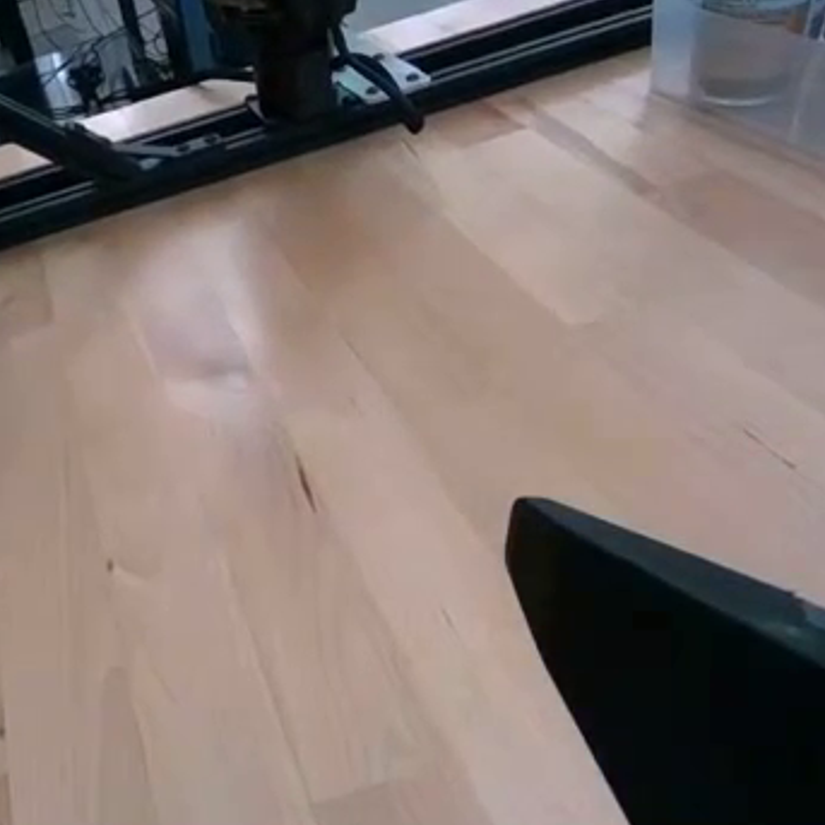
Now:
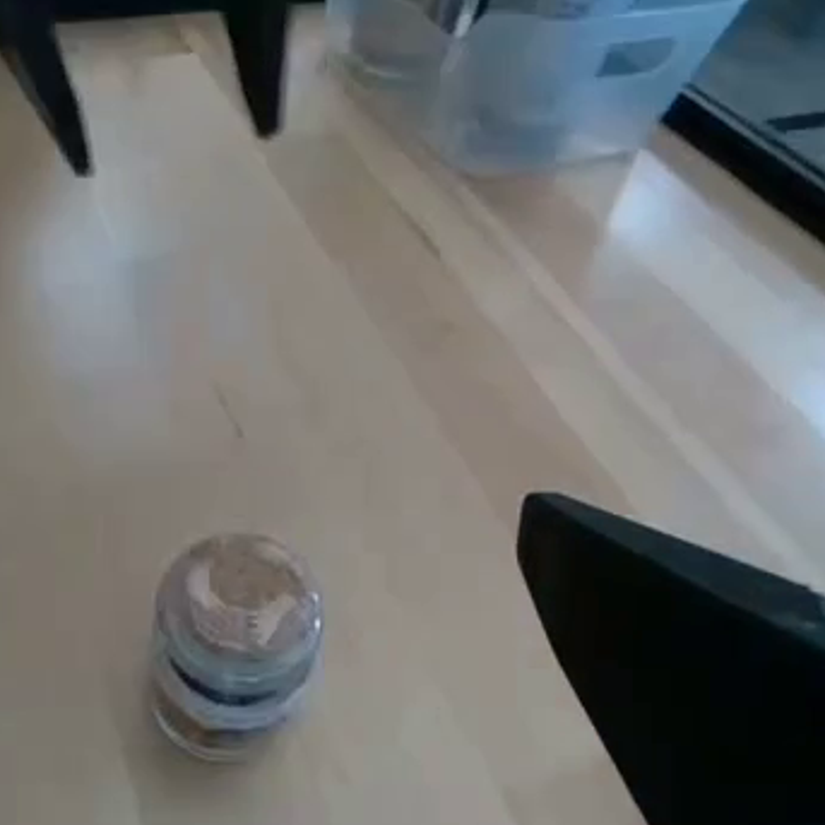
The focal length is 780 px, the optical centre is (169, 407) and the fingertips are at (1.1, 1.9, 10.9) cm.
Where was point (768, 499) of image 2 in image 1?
out of view
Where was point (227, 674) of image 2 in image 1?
out of view
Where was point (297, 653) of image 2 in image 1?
out of view
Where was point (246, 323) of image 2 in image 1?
[738, 362]
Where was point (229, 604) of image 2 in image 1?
out of view
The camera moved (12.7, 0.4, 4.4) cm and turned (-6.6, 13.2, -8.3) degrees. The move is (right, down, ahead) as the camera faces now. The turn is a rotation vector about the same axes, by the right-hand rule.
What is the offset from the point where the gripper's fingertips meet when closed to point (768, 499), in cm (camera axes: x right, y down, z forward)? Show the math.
Match in image 1: out of view, so can't triangulate
Depth ≈ 27.3 cm
Right of the camera ≈ 21.3 cm
Down from the camera ≈ 3.2 cm
From the fingertips = (right, down, depth) - fingertips = (21.3, 3.2, 27.3) - (1.1, 1.9, 10.9) = (20.2, 1.3, 16.4) cm
Between the fingers? no
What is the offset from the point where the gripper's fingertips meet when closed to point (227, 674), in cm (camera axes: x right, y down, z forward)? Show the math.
Match in image 1: out of view, so can't triangulate
Depth ≈ 16.9 cm
Right of the camera = (x - centre x) × depth / focal length = (227 - 169) × 16.9 / 780 = 1.3 cm
Down from the camera = (y - centre y) × depth / focal length = (674 - 407) × 16.9 / 780 = 5.8 cm
From the fingertips = (right, down, depth) - fingertips = (1.3, 5.8, 16.9) - (1.1, 1.9, 10.9) = (0.2, 3.9, 6.0) cm
Between the fingers? no
